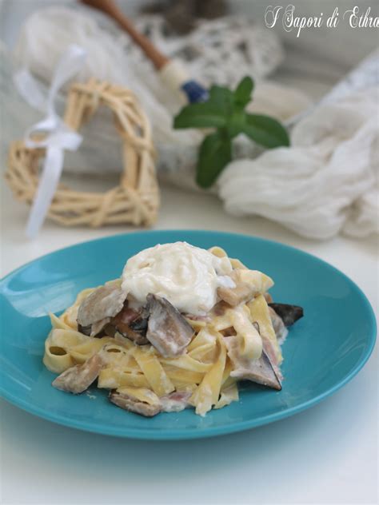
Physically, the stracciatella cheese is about 7 cm in length.
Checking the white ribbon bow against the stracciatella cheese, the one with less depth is the stracciatella cheese.
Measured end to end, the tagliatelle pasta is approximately 14 cm.
